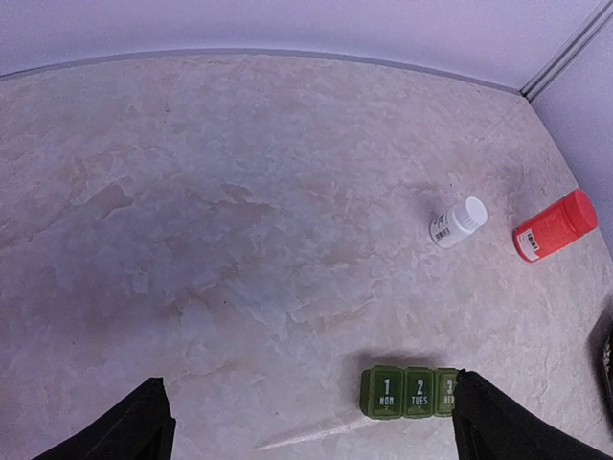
The red-orange bottle at (571, 218) closer than 20 centimetres to the fingertips? Write 1 for yes and 0 for no.

0

How far away from the viewer does the small white bottle at (466, 216) sit? [centimeters]

29.0 centimetres

Looking at the image, does the small white bottle at (466, 216) sit to the right of the end effector? Write 1 for yes and 0 for no.

1

